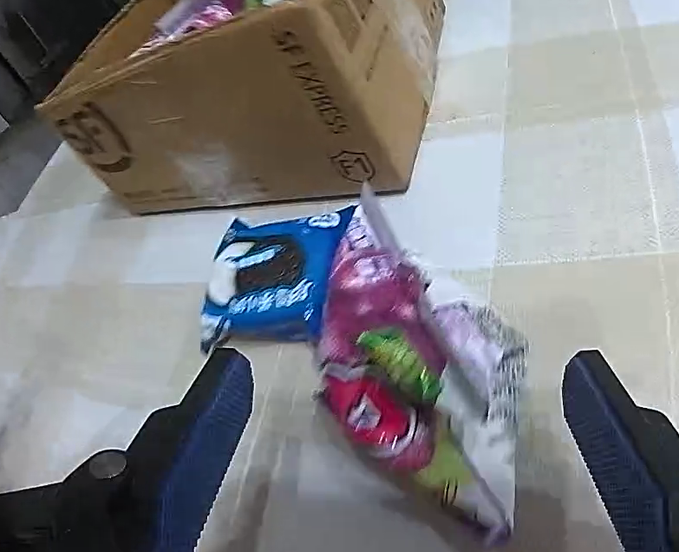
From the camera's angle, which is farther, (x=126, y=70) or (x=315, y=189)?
(x=315, y=189)

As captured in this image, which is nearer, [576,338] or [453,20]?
[576,338]

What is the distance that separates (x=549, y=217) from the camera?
20.1cm

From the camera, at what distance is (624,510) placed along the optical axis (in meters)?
0.069

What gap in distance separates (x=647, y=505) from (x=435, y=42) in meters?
0.294

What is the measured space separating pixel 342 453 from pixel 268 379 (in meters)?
0.051

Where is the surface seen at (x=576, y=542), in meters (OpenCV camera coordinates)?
(0.067, 0.081, 0.132)

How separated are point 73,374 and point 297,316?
17.0 cm

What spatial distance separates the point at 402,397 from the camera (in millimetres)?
141

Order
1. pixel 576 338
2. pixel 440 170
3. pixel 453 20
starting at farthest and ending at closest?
pixel 453 20 → pixel 440 170 → pixel 576 338

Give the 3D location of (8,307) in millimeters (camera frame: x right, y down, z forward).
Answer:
(-281, 33, 385)

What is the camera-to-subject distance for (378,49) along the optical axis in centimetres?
22.6

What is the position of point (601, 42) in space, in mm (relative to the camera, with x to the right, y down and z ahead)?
(141, -126, 244)

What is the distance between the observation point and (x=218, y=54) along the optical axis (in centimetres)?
20.1

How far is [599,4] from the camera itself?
26.3 cm

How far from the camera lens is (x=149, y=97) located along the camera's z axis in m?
0.236

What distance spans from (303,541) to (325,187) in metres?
0.164

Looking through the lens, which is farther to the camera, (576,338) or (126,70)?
(126,70)

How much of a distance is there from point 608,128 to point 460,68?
0.104 meters

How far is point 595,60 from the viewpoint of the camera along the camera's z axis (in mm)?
239

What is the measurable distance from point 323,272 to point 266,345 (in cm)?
4.5

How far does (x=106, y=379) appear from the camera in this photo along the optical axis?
0.271m

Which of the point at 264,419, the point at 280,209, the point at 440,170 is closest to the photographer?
the point at 264,419
